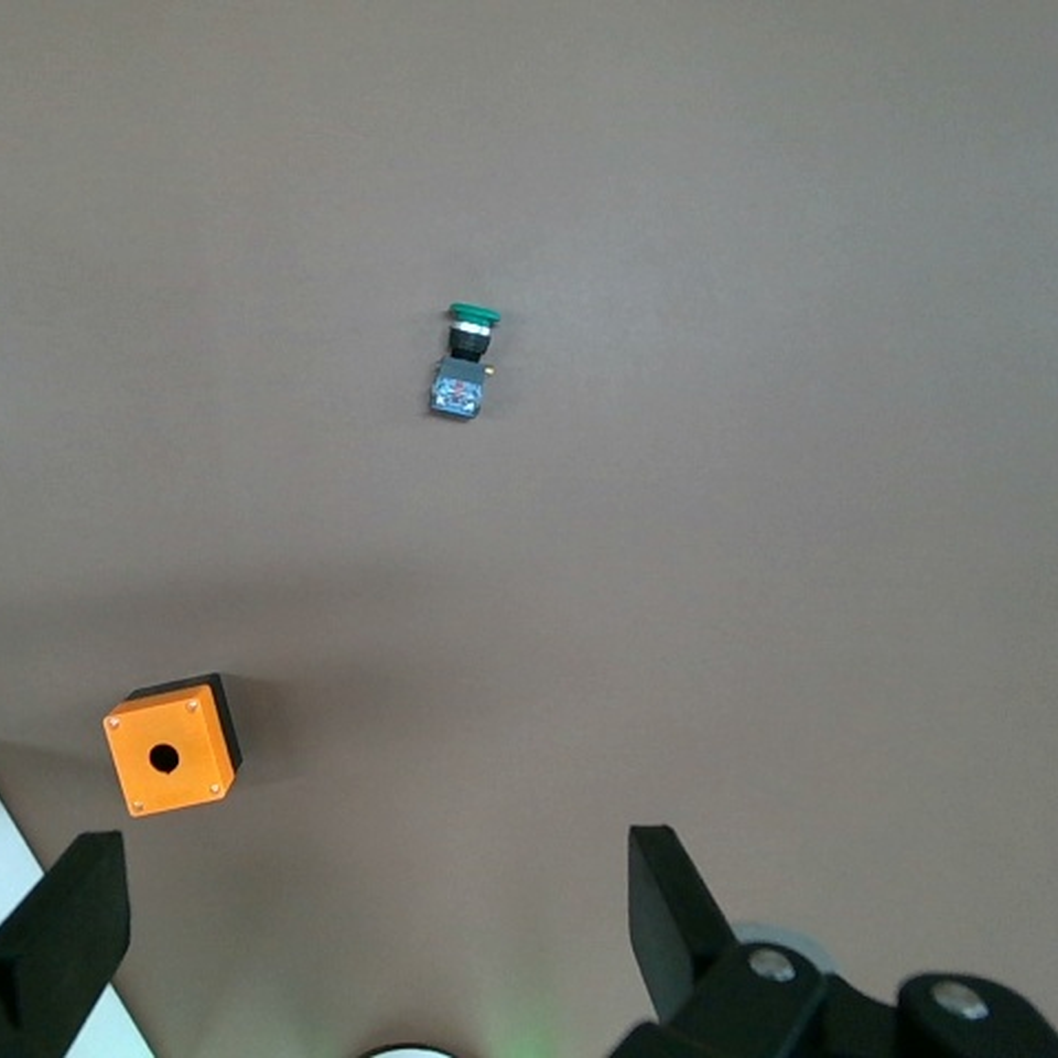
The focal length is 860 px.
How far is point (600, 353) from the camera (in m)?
0.638
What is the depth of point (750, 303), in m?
0.634
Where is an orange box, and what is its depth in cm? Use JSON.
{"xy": [173, 739], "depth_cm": 61.1}
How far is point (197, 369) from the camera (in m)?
0.639
